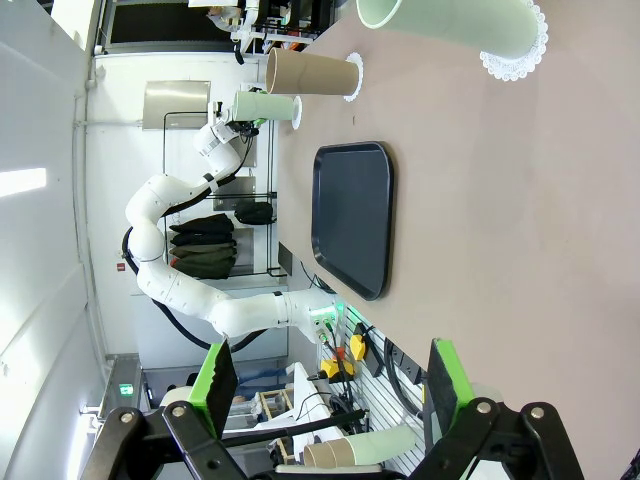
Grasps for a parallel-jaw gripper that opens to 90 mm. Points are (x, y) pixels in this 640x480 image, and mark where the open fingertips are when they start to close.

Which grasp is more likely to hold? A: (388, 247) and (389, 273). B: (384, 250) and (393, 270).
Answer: B

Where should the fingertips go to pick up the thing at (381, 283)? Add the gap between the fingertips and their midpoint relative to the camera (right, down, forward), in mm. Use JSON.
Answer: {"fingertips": [[362, 304], [365, 276]], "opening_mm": 54, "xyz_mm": [76, 66, 639]}

